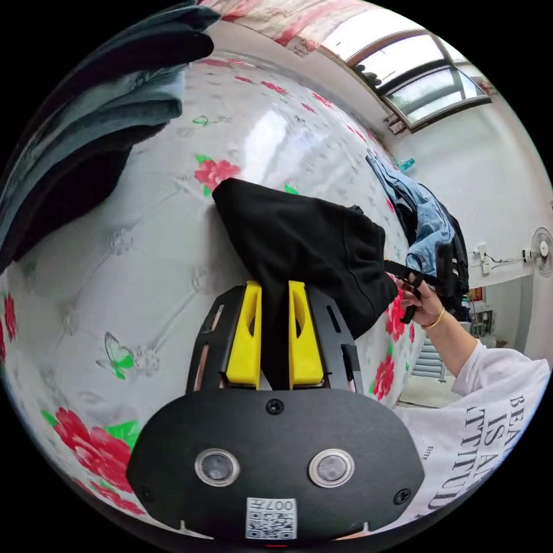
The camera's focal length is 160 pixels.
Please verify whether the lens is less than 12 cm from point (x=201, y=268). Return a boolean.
false
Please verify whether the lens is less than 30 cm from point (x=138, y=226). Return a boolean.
true
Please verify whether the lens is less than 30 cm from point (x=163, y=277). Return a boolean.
true
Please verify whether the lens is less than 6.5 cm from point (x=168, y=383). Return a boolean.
false
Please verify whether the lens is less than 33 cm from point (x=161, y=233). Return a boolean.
true
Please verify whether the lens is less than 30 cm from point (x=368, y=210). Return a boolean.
false
